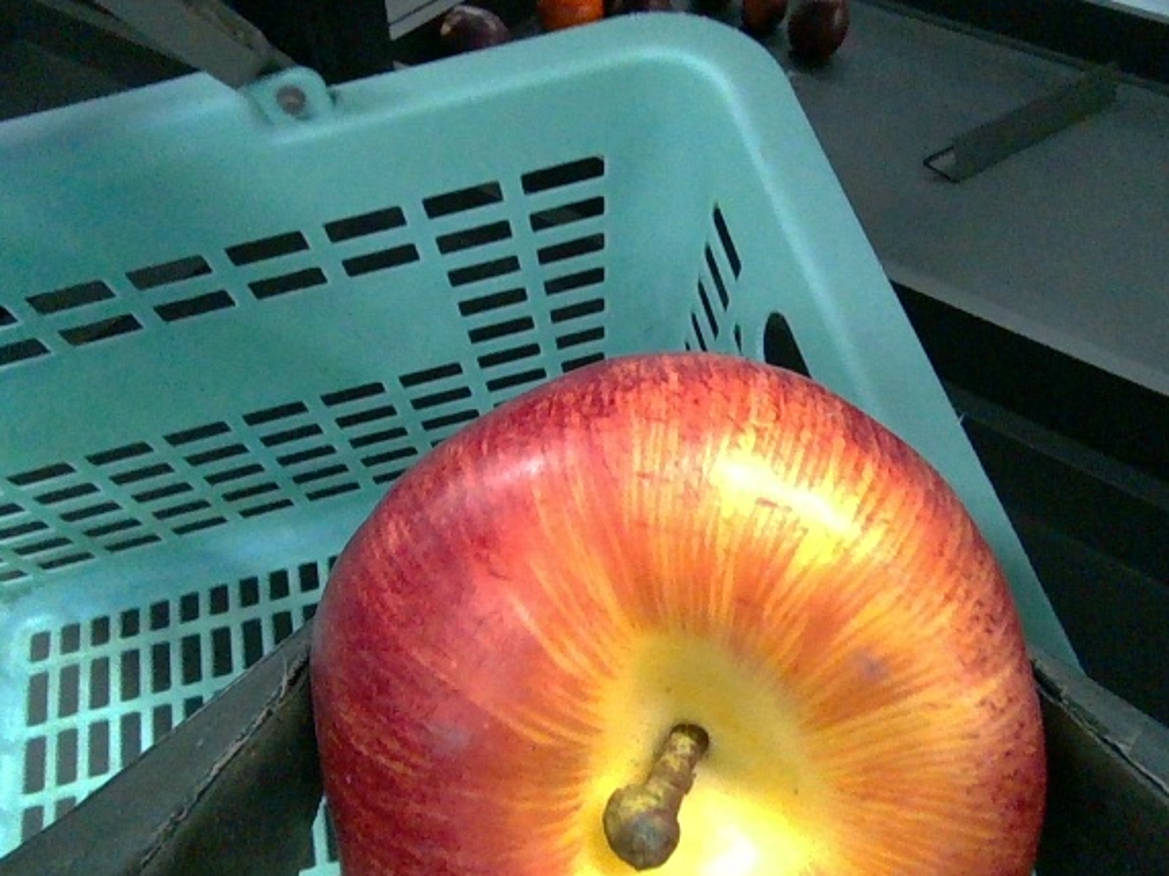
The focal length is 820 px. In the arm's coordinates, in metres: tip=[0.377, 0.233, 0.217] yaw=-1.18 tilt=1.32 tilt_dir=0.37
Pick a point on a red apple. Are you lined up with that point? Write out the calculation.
Red apple: at (680, 664)
Where the gripper would land if it went straight down: (651, 648)
Offset right in the image ≈ -0.001 m
Offset up in the image ≈ -0.017 m
Image right, in the arm's axes = (cos(yaw), sin(yaw)) = (cos(-1.18), sin(-1.18)) = (0.381, -0.925)
Image up, in the arm's axes = (-sin(yaw), cos(yaw)) = (0.925, 0.381)
Move = offset right * image right + offset up * image up = -0.001 * (0.381, -0.925) + (-0.017) * (0.925, 0.381) = (-0.016, -0.006) m
Goal = tip + move = (0.377, 0.233) + (-0.016, -0.006) = (0.361, 0.227) m
Length of the move = sqrt((-0.016)^2 + (-0.006)^2) = 0.017 m
Lined up (within 0.02 m)? 0.017 < 0.02, so yes
